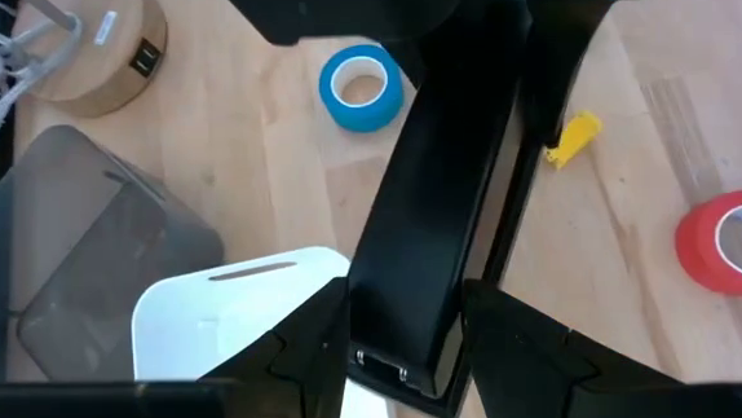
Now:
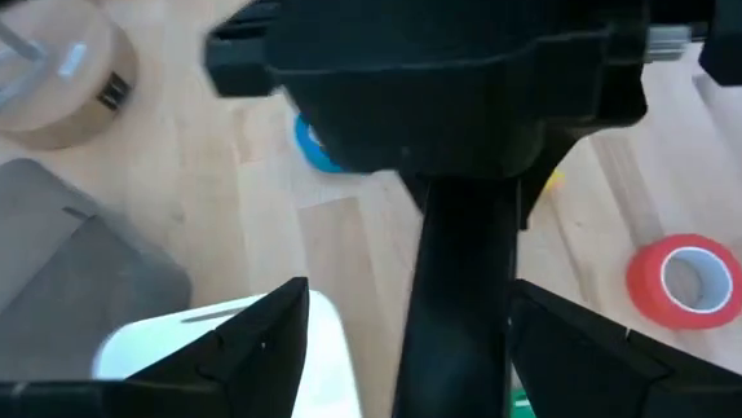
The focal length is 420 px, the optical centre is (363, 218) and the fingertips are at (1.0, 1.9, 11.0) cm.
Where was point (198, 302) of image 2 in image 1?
[228, 261]
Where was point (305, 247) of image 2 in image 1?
[332, 207]
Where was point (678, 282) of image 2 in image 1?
[737, 244]
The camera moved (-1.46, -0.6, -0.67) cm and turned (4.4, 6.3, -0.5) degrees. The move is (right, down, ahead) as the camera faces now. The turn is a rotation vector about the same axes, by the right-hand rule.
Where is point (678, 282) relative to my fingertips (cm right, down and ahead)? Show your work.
Match in image 1: (737, 244)
Lens distortion: small, but the parallax is too slight for a reliable depth
Estimated depth ≈ 28.1 cm
Right of the camera ≈ 21.3 cm
Down from the camera ≈ 4.3 cm
Offset = (right, down, depth) - fingertips = (21.3, 4.3, 28.1) - (1.0, 1.9, 11.0) = (20.3, 2.4, 17.1) cm
Between the fingers? no
